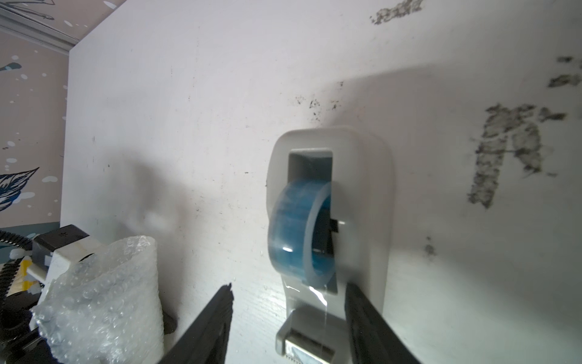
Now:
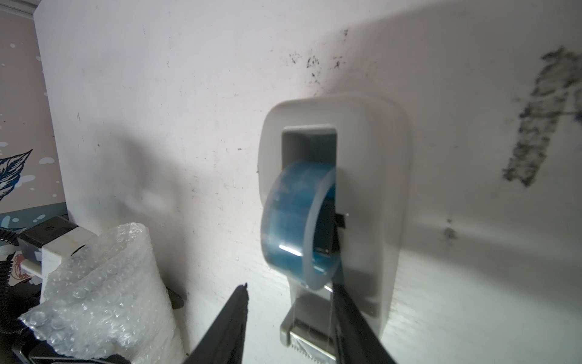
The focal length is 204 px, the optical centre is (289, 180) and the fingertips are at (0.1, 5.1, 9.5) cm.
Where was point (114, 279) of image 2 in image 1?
[120, 285]
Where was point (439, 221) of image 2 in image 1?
[420, 238]
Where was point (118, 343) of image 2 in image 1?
[106, 361]
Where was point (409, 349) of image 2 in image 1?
out of view
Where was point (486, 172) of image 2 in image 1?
[454, 196]
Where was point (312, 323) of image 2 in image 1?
[307, 333]
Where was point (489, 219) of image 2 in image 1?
[460, 236]
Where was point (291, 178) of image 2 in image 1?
[293, 190]
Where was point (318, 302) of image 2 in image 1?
[313, 312]
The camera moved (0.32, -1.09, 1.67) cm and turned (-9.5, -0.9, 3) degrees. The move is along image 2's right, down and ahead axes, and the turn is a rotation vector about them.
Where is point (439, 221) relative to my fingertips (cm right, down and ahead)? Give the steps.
Same point in image 1: (420, 238)
Lens distortion: small
With the camera's turn undone = (420, 238) rotated by (9.5, 0.9, -3) degrees = (423, 196)
Disparity in y = 196 - 221 = -25 px
Pixels from centre = 196 - 180 = 16 px
Depth = (focal length × move down - pixels from centre × move ahead) / disparity = (204 × (-1.09) - 16 × 1.67) / (-25) = (-222.36 - 26.72) / (-25) = -249.08 / (-25) = 10.0 cm
Right of the camera = (x - centre x) × depth / focal length = (439 - 289) × 10.0 / 204 = 7.4 cm
Down from the camera = (y - centre y) × depth / focal length = (221 - 180) × 10.0 / 204 = 2.0 cm
From the fingertips = (right, down, depth) - fingertips = (7.4, 2.0, 10.0) - (0.1, 5.1, 9.5) = (7.3, -3.1, 0.5) cm
Between the fingers? no
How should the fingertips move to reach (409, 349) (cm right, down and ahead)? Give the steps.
Same point in image 1: out of view, so can't triangulate
Estimated depth ≈ 11.4 cm
Right of the camera ≈ 6.7 cm
Down from the camera ≈ 8.8 cm
From the fingertips = (right, down, depth) - fingertips = (6.7, 8.8, 11.4) - (0.1, 5.1, 9.5) = (6.6, 3.7, 1.9) cm
Between the fingers? no
